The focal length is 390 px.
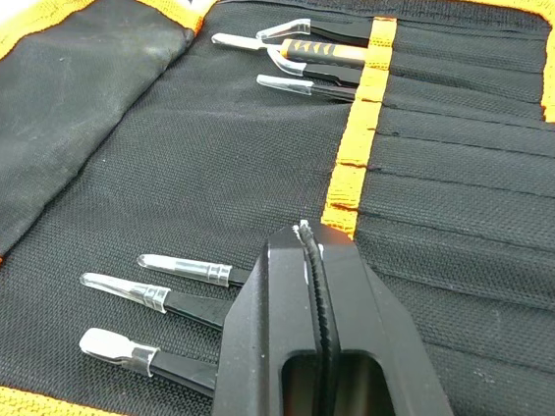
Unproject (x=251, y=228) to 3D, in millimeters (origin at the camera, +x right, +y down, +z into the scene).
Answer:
(-8, 6, 124)

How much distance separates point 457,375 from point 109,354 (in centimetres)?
8.8

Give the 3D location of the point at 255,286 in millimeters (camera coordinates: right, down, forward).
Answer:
(-4, 14, 71)

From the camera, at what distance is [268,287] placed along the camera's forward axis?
6.6 centimetres

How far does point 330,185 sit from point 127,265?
0.069m

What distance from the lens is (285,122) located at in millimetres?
151

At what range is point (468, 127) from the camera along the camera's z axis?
0.144 meters

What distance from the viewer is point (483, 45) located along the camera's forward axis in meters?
0.167

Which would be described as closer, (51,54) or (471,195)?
(471,195)

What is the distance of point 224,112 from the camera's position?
15.9 cm

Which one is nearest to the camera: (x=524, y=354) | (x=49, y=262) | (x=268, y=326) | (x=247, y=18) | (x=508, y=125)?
(x=268, y=326)

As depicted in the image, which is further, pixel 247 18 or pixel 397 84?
pixel 247 18

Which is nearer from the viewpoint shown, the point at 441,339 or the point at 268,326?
the point at 268,326

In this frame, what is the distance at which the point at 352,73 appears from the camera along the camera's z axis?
0.537 feet

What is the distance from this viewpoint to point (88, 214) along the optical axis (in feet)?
0.420

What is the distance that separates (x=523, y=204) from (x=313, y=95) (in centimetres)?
8.6

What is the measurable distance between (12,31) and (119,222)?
123 millimetres

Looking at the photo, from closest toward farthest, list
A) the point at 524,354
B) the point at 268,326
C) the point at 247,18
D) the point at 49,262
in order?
the point at 268,326 < the point at 524,354 < the point at 49,262 < the point at 247,18

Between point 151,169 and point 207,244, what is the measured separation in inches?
1.53

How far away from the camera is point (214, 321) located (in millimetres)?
105

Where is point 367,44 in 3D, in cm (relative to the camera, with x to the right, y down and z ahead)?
(4.1, -7.5, 17.7)

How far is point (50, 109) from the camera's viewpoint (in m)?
0.152

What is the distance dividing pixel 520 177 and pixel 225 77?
0.403 ft
